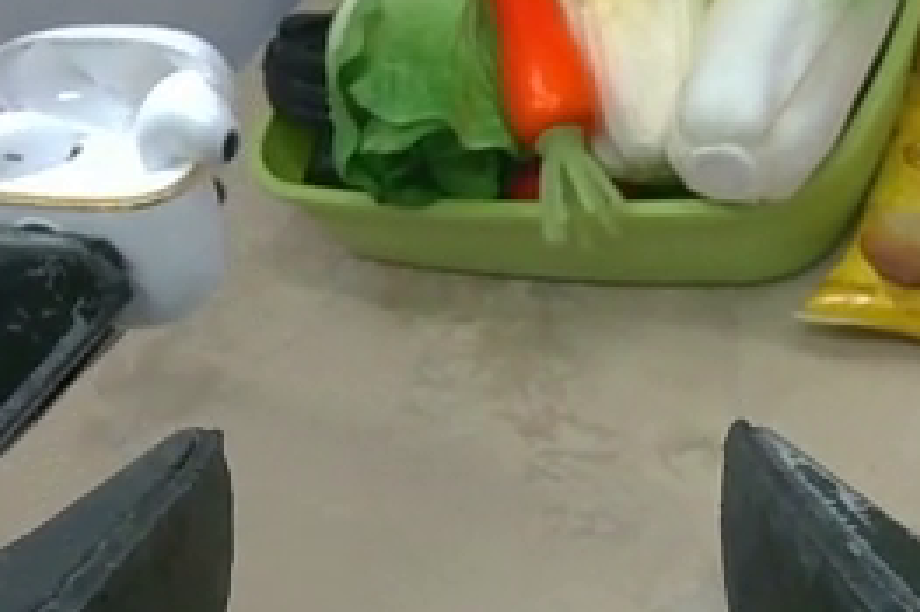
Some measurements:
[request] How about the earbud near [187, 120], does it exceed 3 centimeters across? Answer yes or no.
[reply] no
